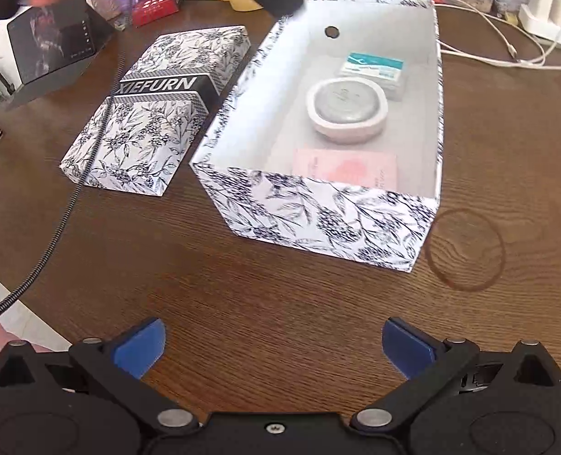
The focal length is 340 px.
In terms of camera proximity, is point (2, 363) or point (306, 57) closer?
point (2, 363)

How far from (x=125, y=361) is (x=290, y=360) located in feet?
0.552

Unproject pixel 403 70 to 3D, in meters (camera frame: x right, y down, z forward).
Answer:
(0.136, -0.174, 0.331)

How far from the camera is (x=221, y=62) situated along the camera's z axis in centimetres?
38.6

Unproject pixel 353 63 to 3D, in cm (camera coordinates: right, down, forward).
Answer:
(8.2, -18.2, 34.2)

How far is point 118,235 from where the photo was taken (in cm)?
32.1

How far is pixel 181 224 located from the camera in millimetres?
311

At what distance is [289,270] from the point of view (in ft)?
0.885

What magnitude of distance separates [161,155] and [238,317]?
0.584ft

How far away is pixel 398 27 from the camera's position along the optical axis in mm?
317

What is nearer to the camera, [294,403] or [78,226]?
[294,403]

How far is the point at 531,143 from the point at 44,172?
63.3 cm

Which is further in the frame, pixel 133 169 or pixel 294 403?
pixel 133 169

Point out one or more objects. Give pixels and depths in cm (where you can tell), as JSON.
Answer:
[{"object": "dark wood-grain tabletop", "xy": [279, 284], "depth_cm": 26.5}, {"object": "black band", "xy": [161, 85]}]

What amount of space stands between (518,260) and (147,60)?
0.508 meters

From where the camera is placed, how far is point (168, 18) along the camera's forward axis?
58.5 centimetres

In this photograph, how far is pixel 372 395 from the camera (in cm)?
21.2

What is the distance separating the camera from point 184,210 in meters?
0.319
